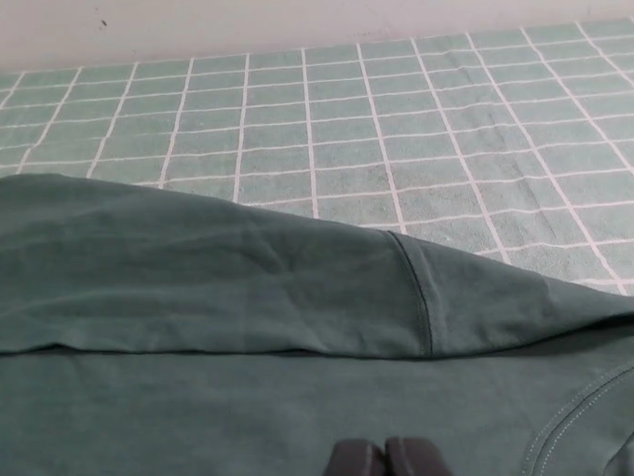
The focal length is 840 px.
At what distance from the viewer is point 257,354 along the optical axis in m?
0.39

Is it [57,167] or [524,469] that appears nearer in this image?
[524,469]

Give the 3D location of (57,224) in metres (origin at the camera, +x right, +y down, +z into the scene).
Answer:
(-0.136, -0.007, 0.453)

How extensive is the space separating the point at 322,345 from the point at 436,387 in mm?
59

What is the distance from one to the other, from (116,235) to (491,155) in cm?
24.1

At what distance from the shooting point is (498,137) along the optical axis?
22.33 inches

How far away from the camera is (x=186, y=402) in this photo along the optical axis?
36.0 cm

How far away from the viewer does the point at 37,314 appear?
1.356 feet

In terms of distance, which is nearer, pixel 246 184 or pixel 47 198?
pixel 47 198

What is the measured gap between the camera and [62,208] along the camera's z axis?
0.47 meters

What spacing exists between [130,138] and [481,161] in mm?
248

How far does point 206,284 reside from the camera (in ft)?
1.39

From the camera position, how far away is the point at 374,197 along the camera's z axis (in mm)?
506

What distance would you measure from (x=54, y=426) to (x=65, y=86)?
0.42 m

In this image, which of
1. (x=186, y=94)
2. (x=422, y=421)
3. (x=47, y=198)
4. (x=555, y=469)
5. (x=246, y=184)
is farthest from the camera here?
(x=186, y=94)

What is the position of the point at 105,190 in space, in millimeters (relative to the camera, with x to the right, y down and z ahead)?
(-120, -27, 491)

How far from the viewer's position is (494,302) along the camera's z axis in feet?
1.26

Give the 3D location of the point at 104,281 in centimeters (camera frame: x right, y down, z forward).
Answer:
(-10.7, 2.2, 43.1)

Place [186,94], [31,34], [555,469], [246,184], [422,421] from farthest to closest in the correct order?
[31,34]
[186,94]
[246,184]
[422,421]
[555,469]

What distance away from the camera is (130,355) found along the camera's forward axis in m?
0.39

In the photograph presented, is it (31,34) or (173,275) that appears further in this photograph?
(31,34)

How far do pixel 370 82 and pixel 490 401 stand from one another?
382mm

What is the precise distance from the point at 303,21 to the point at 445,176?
28.6 centimetres
